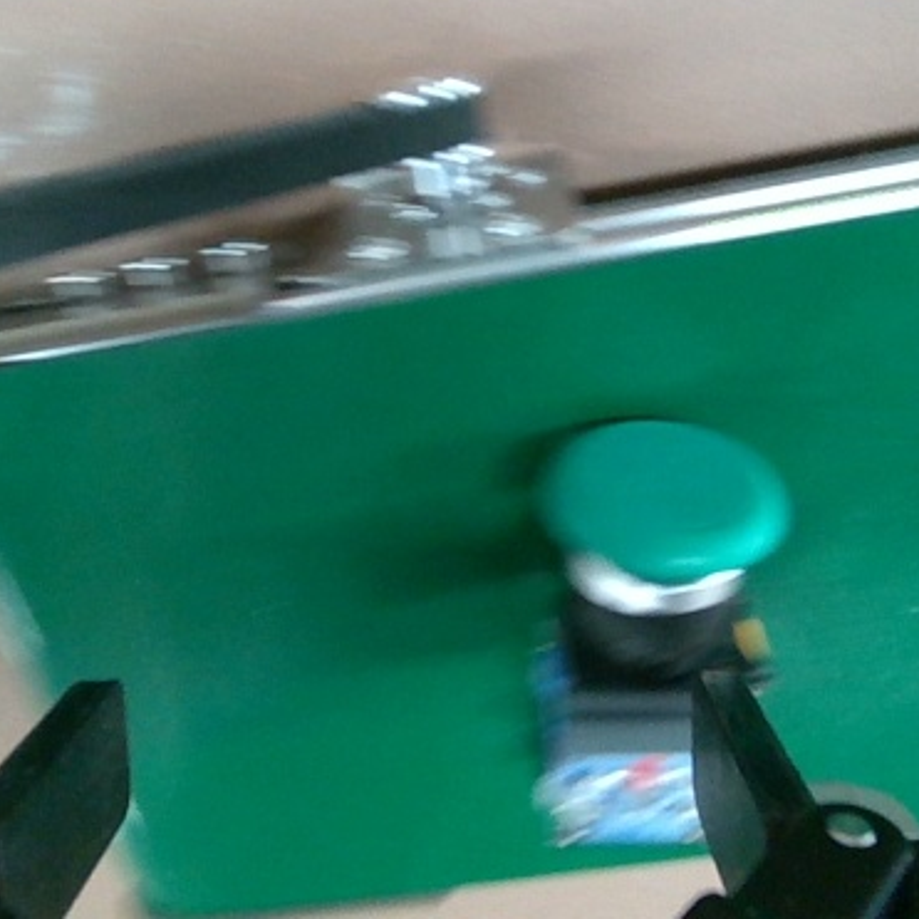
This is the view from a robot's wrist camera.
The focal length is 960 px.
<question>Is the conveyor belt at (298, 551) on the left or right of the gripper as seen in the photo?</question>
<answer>From the hand's current position, the conveyor belt at (298, 551) is to the left.</answer>
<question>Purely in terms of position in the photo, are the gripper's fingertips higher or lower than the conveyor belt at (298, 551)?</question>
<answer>In the photo, the gripper's fingertips appear lower than the conveyor belt at (298, 551).</answer>
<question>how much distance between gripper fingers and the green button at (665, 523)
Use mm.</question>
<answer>The Euclidean distance from the gripper fingertips to the green button at (665, 523) is 52 mm.</answer>
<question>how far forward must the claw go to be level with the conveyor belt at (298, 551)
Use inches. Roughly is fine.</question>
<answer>The fingertips would draw even with the conveyor belt at (298, 551) after a forward move of 1 in.</answer>
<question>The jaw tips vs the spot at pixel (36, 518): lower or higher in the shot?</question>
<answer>In the shot, the jaw tips appear lower than the spot at pixel (36, 518).</answer>
